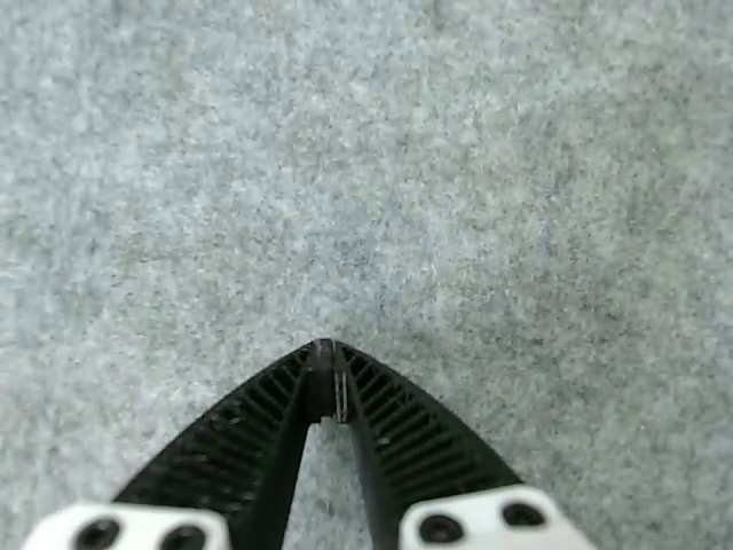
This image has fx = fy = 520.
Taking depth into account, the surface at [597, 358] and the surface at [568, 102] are 2.2 in apart.
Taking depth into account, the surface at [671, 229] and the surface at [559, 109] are 1.4 in apart.
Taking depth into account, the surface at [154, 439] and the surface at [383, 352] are 2.1 in apart.
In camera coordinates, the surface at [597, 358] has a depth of 4.4 in.
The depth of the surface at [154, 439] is 4.5 in.
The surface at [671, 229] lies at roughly 4.5 in from the camera.
